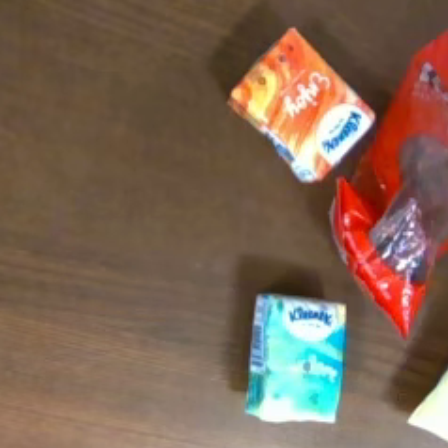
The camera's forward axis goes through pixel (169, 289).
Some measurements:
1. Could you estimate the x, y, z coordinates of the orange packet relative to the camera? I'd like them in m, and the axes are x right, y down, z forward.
(0.072, -0.109, 0.351)
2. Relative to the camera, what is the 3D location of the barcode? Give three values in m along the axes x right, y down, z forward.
(0.059, 0.009, 0.370)
